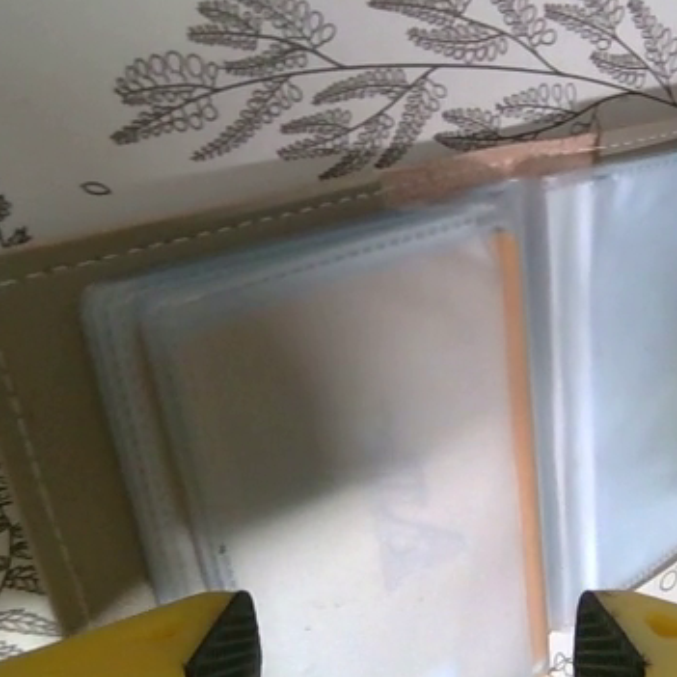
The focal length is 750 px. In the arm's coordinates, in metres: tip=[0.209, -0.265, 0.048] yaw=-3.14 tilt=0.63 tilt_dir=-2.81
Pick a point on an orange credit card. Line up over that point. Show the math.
Orange credit card: pixel (519, 434)
Going straight down, the gripper lands at: (314, 536)
Error right in the picture ≈ 0.043 m
Error up in the picture ≈ 0.007 m
Picture right, in the arm's axes = (cos(yaw), sin(yaw)) = (cos(-3.14), sin(-3.14)) = (-1.000, -0.002)
Picture up, in the arm's axes = (-sin(yaw), cos(yaw)) = (0.002, -1.000)
Move = error right * picture right + error up * picture up = 0.043 * (-1.000, -0.002) + 0.007 * (0.002, -1.000) = (-0.043, -0.007) m
Target = tip + move = (0.209, -0.265) + (-0.043, -0.007) = (0.166, -0.272) m
Distance to move = sqrt((-0.043)^2 + (-0.007)^2) = 0.044 m
Already lined up (within 0.02 m)? 0.044 >= 0.02, so no
